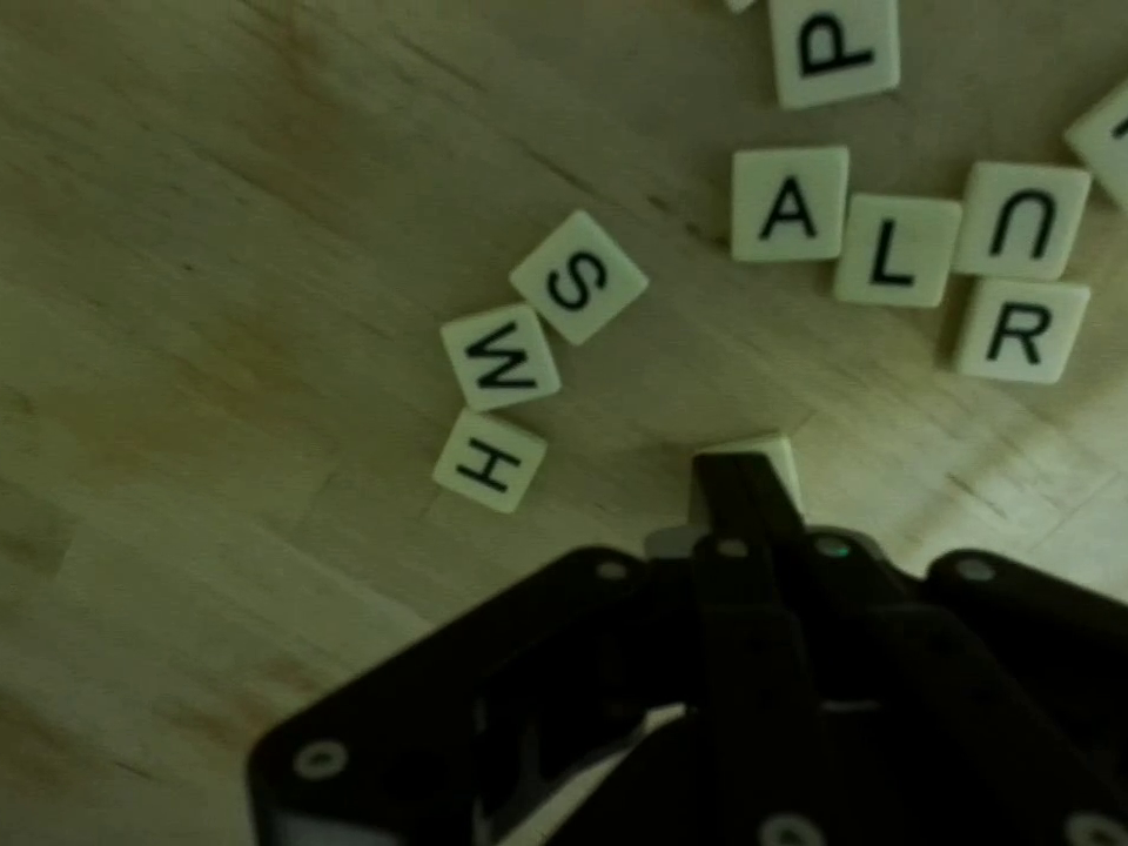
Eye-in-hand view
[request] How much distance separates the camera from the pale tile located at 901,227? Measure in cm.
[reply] 14.7 centimeters
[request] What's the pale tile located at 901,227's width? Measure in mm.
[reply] 19 millimeters
